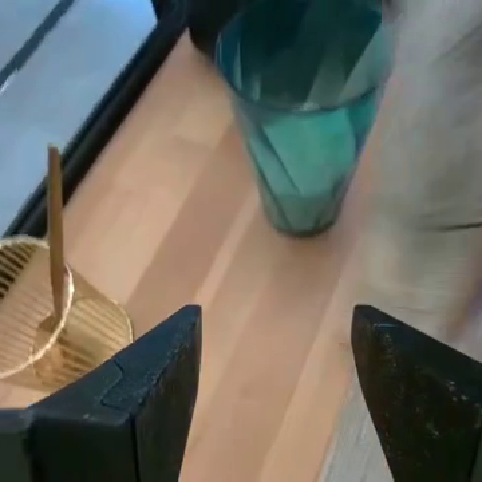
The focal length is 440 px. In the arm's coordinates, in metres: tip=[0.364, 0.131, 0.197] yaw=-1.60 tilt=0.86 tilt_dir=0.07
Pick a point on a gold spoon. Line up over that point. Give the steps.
Gold spoon: pixel (54, 220)
Going straight down, the gripper lands at: (288, 420)
Gap right in the picture ≈ -0.107 m
Gap up in the picture ≈ 0.078 m
Picture right, in the arm's axes = (cos(yaw), sin(yaw)) = (cos(-1.60), sin(-1.60)) = (-0.029, -1.000)
Picture up, in the arm's axes = (-sin(yaw), cos(yaw)) = (1.000, -0.029)
Move = gap right · picture right + gap up · picture up = -0.107 · (-0.029, -1.000) + 0.078 · (1.000, -0.029) = (0.081, 0.105) m
Target = tip + move = (0.364, 0.131) + (0.081, 0.105) = (0.445, 0.236) m
Length of the move = √(0.081² + 0.105²) = 0.133 m
Lined up before moving (within 0.02 m)? 0.133 ≥ 0.02, so no
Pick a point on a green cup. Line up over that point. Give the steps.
Green cup: pixel (305, 121)
Going straight down, the gripper lands at: (288, 420)
Gap right in the picture ≈ 0.018 m
Gap up in the picture ≈ 0.116 m
Picture right, in the arm's axes = (cos(yaw), sin(yaw)) = (cos(-1.60), sin(-1.60)) = (-0.029, -1.000)
Picture up, in the arm's axes = (-sin(yaw), cos(yaw)) = (1.000, -0.029)
Move = gap right · picture right + gap up · picture up = 0.018 · (-0.029, -1.000) + 0.116 · (1.000, -0.029) = (0.115, -0.021) m
Target = tip + move = (0.364, 0.131) + (0.115, -0.021) = (0.479, 0.110) m
Length of the move = √(0.115² + (-0.021)²) = 0.117 m
Lined up before moving (within 0.02 m)? 0.117 ≥ 0.02, so no
